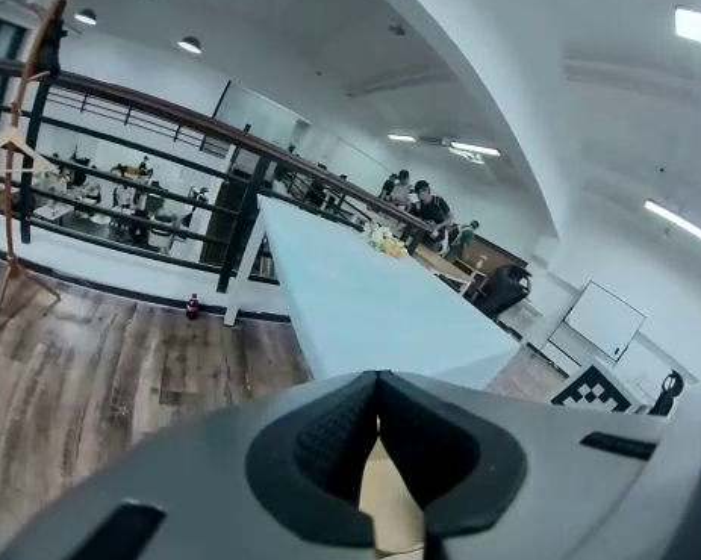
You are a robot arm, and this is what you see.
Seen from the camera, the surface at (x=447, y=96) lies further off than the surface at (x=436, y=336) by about 8.5 feet.
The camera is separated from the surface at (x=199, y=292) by 4.0 feet.
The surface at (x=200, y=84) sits 13.2 feet from the camera.
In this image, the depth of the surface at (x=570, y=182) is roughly 8.0 feet.
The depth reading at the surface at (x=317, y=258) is 2.3 feet.
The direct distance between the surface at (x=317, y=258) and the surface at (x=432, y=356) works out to 1.4 feet.
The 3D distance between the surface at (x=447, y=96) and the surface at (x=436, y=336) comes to 15.2 feet.
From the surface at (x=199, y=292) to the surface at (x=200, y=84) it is 20.8 feet.
